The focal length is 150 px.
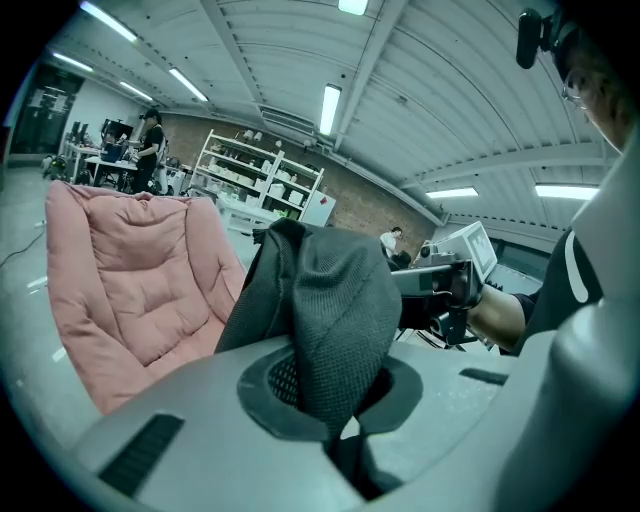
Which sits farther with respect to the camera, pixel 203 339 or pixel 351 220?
pixel 351 220

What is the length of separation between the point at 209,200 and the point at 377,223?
13.499ft

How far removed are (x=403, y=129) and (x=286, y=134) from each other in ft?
8.833

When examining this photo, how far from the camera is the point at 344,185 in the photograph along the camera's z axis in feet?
12.237

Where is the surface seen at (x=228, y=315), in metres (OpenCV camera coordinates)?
(-0.384, 0.247, 0.538)

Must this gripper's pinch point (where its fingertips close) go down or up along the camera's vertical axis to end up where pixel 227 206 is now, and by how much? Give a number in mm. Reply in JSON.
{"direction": "up", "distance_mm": 492}

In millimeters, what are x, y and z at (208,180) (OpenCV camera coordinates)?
(-2682, -1778, 2856)

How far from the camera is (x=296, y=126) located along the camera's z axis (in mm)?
2728

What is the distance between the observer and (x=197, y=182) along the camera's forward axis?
281.9 centimetres

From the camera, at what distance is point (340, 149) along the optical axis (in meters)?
3.406

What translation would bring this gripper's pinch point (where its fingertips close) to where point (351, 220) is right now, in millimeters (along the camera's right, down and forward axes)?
(791, -1005, 3877)

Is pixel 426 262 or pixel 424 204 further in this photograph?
pixel 424 204

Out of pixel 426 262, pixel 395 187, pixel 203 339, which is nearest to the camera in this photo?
pixel 426 262

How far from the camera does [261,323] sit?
0.307 ft

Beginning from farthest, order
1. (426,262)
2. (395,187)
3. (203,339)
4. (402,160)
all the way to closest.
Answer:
(395,187), (402,160), (203,339), (426,262)

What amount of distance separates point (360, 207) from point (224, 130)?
4290 millimetres

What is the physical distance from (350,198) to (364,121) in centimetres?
193.8

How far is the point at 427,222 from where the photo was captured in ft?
13.757

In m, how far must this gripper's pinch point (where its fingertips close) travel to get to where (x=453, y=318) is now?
0.166

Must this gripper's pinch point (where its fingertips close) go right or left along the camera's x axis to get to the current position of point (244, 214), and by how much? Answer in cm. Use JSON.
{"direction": "left", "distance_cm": 72.8}

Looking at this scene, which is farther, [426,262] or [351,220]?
[351,220]

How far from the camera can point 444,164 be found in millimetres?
2058

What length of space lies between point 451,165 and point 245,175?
14.057ft

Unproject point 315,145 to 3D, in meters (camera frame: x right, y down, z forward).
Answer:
(-0.157, -2.649, 3.155)

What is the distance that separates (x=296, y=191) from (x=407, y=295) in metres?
3.593

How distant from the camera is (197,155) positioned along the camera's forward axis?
9.620ft

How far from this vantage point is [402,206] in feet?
13.137
